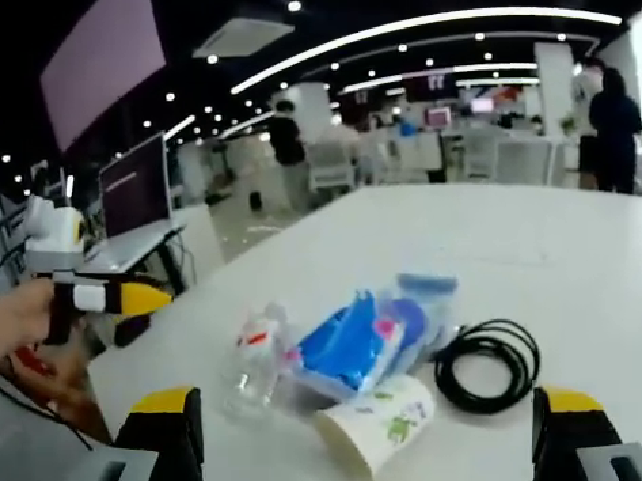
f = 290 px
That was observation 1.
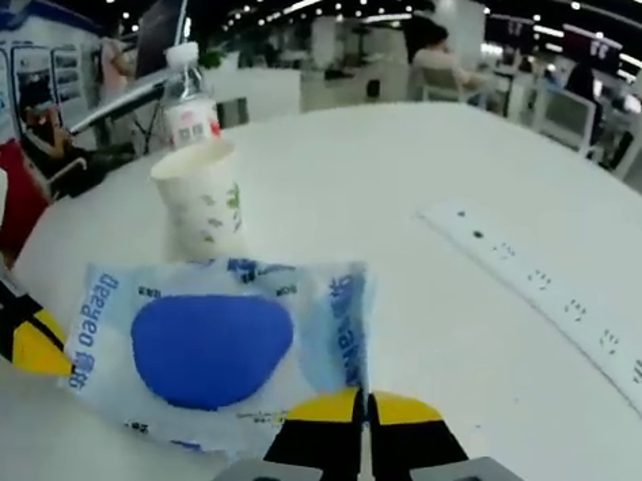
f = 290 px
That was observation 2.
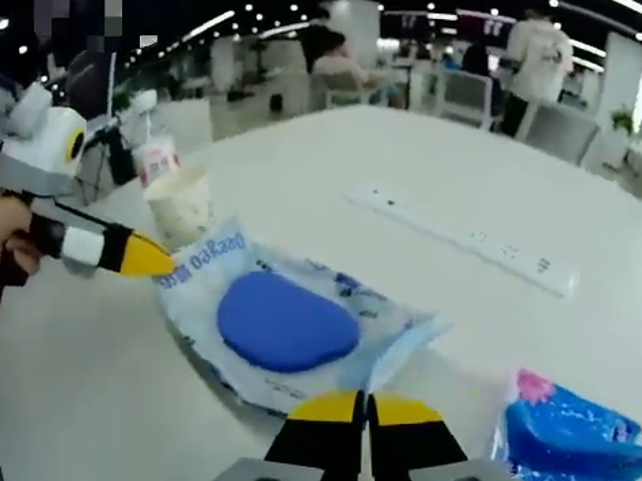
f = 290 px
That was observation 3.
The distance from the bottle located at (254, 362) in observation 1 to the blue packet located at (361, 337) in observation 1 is 4.7 inches.
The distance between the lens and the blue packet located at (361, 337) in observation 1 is 11.7 inches.
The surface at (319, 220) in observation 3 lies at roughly 12.6 inches from the camera.
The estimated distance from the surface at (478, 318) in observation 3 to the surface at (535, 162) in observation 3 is 20.8 inches.
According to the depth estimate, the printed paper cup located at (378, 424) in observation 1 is 6.5 inches from the camera.
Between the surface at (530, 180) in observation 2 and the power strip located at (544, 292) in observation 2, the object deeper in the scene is the surface at (530, 180) in observation 2.
